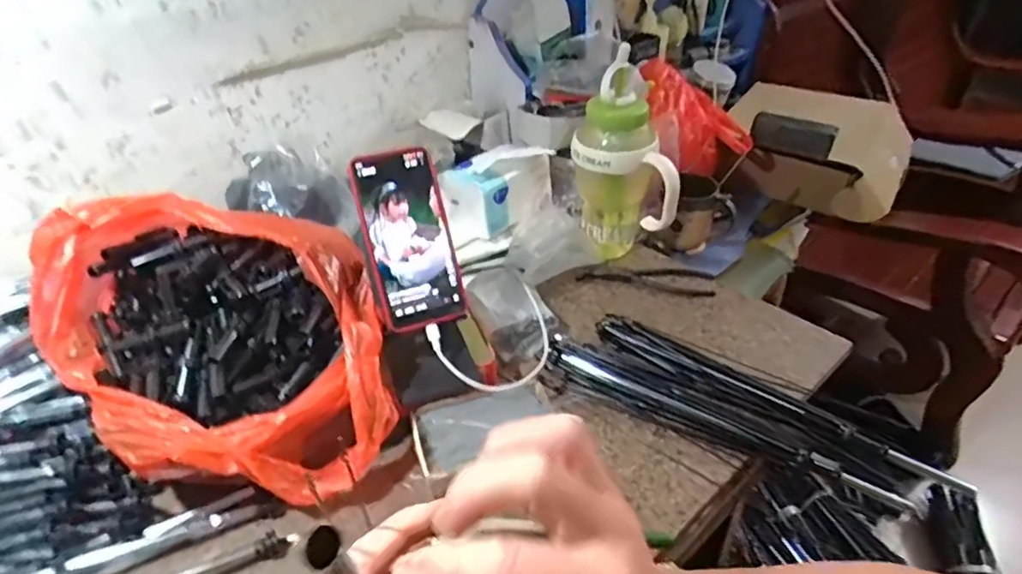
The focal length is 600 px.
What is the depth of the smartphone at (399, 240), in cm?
55.8
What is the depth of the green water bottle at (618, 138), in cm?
77.2
